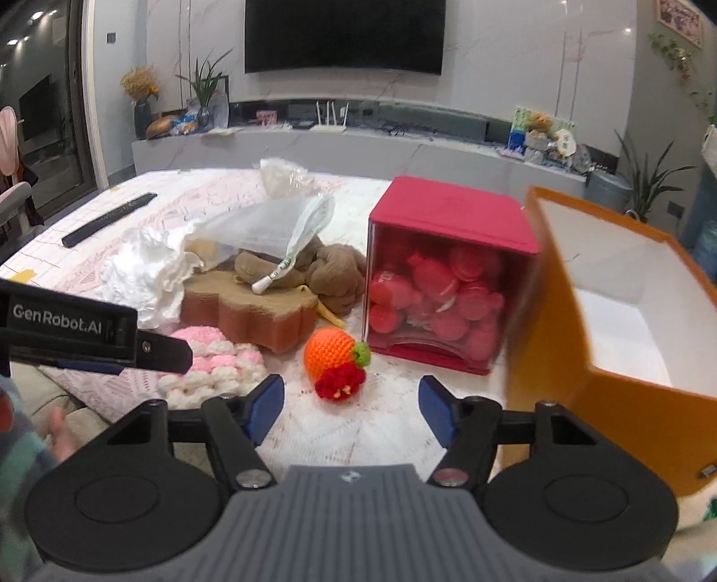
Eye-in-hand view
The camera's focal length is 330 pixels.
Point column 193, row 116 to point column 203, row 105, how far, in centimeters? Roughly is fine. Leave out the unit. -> 15
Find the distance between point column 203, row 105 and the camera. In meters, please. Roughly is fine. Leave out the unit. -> 1.76
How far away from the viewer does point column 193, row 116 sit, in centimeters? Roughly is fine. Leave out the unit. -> 186
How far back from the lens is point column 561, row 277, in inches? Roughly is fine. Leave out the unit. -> 7
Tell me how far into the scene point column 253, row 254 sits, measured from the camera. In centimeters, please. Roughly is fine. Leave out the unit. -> 28
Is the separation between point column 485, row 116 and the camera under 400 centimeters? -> Yep
